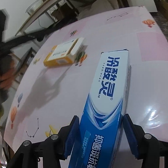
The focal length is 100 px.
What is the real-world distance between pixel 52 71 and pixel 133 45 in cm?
22.8

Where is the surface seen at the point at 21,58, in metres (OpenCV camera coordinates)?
(-0.958, -0.394, 1.288)

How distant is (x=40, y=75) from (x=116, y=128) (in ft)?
1.039

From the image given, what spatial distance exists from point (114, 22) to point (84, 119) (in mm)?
308

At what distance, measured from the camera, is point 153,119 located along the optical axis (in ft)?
0.323

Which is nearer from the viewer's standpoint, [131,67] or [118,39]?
[131,67]

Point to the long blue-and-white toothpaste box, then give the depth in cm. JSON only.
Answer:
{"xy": [106, 105], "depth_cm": 10.4}

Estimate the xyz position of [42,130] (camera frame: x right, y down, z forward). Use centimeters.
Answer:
(-9.4, 9.8, 19.1)

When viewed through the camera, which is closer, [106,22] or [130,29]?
[130,29]

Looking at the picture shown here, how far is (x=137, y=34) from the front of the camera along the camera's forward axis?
0.635 feet

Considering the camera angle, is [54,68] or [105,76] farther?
[54,68]

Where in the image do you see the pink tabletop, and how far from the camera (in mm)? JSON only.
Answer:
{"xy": [150, 76], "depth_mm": 129}

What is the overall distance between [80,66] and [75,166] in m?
0.197

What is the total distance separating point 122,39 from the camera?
208mm

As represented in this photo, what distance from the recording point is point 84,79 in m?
0.201

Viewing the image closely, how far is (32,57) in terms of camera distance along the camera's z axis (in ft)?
4.286

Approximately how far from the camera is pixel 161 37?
15.6cm

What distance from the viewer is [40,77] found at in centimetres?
32.6

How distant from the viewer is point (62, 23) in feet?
3.018
